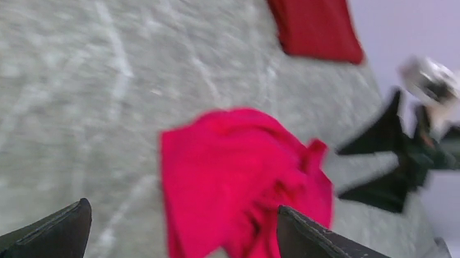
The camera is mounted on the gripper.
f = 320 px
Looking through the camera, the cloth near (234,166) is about 370 mm away.
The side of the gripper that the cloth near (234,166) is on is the right.
